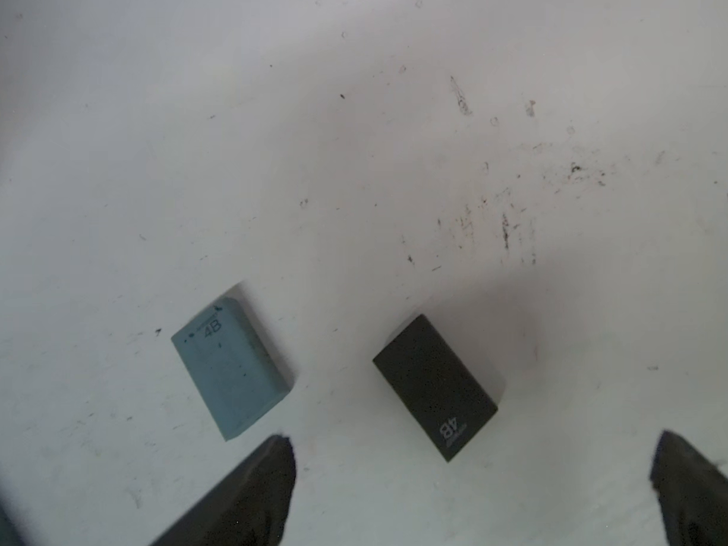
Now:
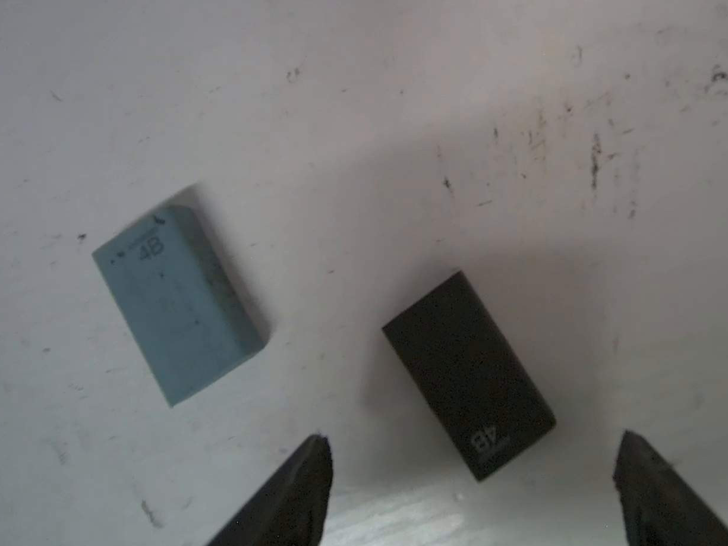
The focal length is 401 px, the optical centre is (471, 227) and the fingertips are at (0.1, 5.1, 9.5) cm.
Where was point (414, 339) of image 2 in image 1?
[395, 365]
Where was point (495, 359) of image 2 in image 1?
[450, 369]
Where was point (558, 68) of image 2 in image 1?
[474, 177]
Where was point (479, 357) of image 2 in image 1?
[439, 370]
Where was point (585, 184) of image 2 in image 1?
[501, 246]
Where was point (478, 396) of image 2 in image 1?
[442, 398]
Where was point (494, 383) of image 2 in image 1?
[451, 386]
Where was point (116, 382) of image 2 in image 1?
[181, 435]
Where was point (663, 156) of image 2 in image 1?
[548, 222]
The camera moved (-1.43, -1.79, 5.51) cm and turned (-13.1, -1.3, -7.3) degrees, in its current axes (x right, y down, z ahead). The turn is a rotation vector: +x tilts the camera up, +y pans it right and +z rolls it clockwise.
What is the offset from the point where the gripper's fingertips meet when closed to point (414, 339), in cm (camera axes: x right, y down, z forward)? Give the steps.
Match in image 1: (395, 365)
Lens distortion: small
With the camera's turn undone = (395, 365) rotated by (13.1, 1.3, 7.3) degrees = (397, 259)
Shift in y = 259 - 339 = -80 px
Pixels from centre = 259 - 227 = 32 px
Depth = (focal length × move down - pixels from centre × move ahead) / shift = (401 × (-1.79) - 32 × 5.51) / (-80) = (-717.79 - 176.32) / (-80) = -894.11 / (-80) = 11.2 cm
Right of the camera ≈ -1.6 cm
Down from the camera ≈ 2.9 cm
From the fingertips = (right, down, depth) - fingertips = (-1.6, 2.9, 11.2) - (0.1, 5.1, 9.5) = (-1.7, -2.2, 1.7) cm
Would closing now pinch that exact spot? no
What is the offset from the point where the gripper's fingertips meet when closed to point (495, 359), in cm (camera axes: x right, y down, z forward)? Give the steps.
Match in image 1: (450, 369)
Lens distortion: small
With the camera's turn undone = (450, 369) rotated by (13.1, 1.3, 7.3) degrees = (449, 269)
Shift in y = 269 - 359 = -90 px
Pixels from centre = 269 - 227 = 42 px
Depth = (focal length × move down - pixels from centre × move ahead) / shift = (401 × (-1.79) - 42 × 5.51) / (-90) = (-717.79 - 231.42) / (-90) = -949.21 / (-90) = 10.5 cm
Right of the camera ≈ 0.6 cm
Down from the camera ≈ 3.2 cm
From the fingertips = (right, down, depth) - fingertips = (0.6, 3.2, 10.5) - (0.1, 5.1, 9.5) = (0.5, -1.9, 1.0) cm
Would closing now pinch that exact spot? no
